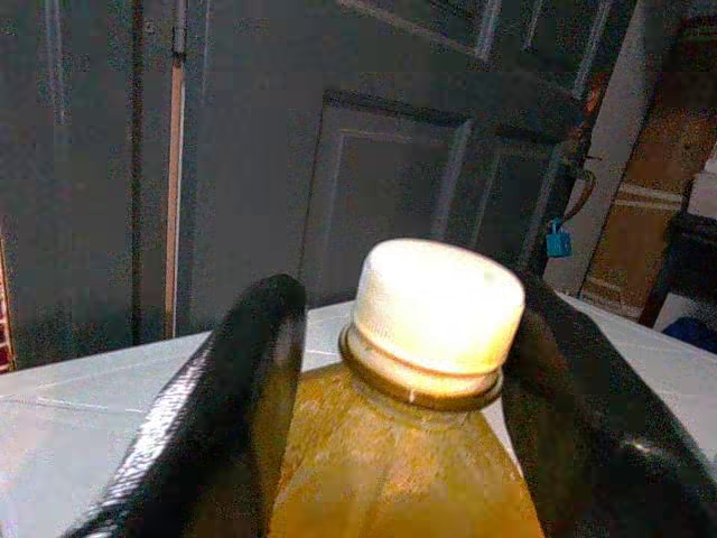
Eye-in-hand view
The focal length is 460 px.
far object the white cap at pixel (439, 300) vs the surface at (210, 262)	the surface at (210, 262)
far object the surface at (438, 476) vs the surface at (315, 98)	the surface at (315, 98)
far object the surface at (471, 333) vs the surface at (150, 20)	the surface at (150, 20)
